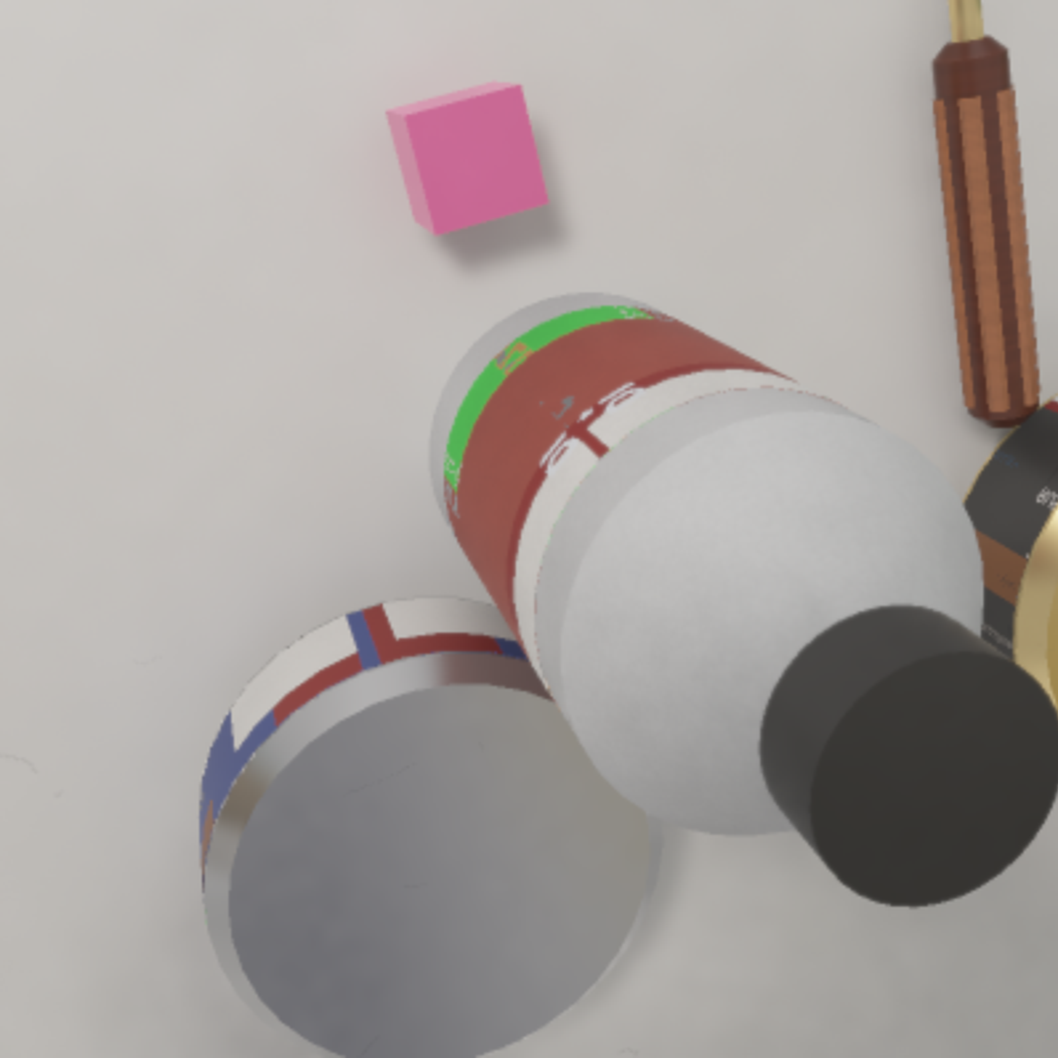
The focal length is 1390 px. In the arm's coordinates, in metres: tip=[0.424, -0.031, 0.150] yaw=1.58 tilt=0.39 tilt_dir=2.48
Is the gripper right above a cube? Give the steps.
Cube: pixel (469, 155)
Going straight down, the gripper lands at: (229, 328)
Offset right in the picture ≈ 0.039 m
Offset up in the picture ≈ 0.033 m
Picture right, in the arm's axes = (cos(yaw), sin(yaw)) = (cos(1.58), sin(1.58)) = (-0.009, 1.000)
Picture up, in the arm's axes = (-sin(yaw), cos(yaw)) = (-1.000, -0.009)
Move = offset right × picture right + offset up × picture up = 0.039 × (-0.009, 1.000) + 0.033 × (-1.000, -0.009) = (-0.033, 0.039) m
Goal = tip + move = (0.424, -0.031) + (-0.033, 0.039) = (0.391, 0.008) m
Distance to move = √((-0.033)² + 0.039²) = 0.051 m
Lined up (within 0.02 m)? 0.051 ≥ 0.02, so no
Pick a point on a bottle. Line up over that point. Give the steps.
Bottle: pixel (742, 596)
Going straight down, the gripper lands at: (229, 328)
Offset right in the picture ≈ 0.054 m
Offset up in the picture ≈ -0.011 m
Picture right, in the arm's axes = (cos(yaw), sin(yaw)) = (cos(1.58), sin(1.58)) = (-0.009, 1.000)
Picture up, in the arm's axes = (-sin(yaw), cos(yaw)) = (-1.000, -0.009)
Move = offset right × picture right + offset up × picture up = 0.054 × (-0.009, 1.000) + (-0.011) × (-1.000, -0.009) = (0.011, 0.054) m
Goal = tip + move = (0.424, -0.031) + (0.011, 0.054) = (0.435, 0.023) m
Distance to move = √(0.011² + 0.054²) = 0.055 m
Lined up already (within 0.02 m)? 0.055 ≥ 0.02, so no
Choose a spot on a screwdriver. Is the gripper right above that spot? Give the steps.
Screwdriver: pixel (979, 158)
Going straight down, the gripper lands at: (229, 328)
Offset right in the picture ≈ 0.139 m
Offset up in the picture ≈ 0.032 m
Picture right, in the arm's axes = (cos(yaw), sin(yaw)) = (cos(1.58), sin(1.58)) = (-0.009, 1.000)
Picture up, in the arm's axes = (-sin(yaw), cos(yaw)) = (-1.000, -0.009)
Move = offset right × picture right + offset up × picture up = 0.139 × (-0.009, 1.000) + 0.032 × (-1.000, -0.009) = (-0.033, 0.139) m
Goal = tip + move = (0.424, -0.031) + (-0.033, 0.139) = (0.391, 0.108) m
Distance to move = √((-0.033)² + 0.139²) = 0.143 m
Lined up (within 0.02 m)? 0.143 ≥ 0.02, so no
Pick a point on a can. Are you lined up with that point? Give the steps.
Can: pixel (413, 841)
Going straight down, the gripper lands at: (229, 328)
Offset right in the picture ≈ 0.028 m
Offset up in the picture ≈ -0.086 m
Picture right, in the arm's axes = (cos(yaw), sin(yaw)) = (cos(1.58), sin(1.58)) = (-0.009, 1.000)
Picture up, in the arm's axes = (-sin(yaw), cos(yaw)) = (-1.000, -0.009)
Move = offset right × picture right + offset up × picture up = 0.028 × (-0.009, 1.000) + (-0.086) × (-1.000, -0.009) = (0.086, 0.029) m
Goal = tip + move = (0.424, -0.031) + (0.086, 0.029) = (0.510, -0.002) m
Distance to move = √(0.086² + 0.029²) = 0.091 m
Lined up (within 0.02 m)? 0.091 ≥ 0.02, so no
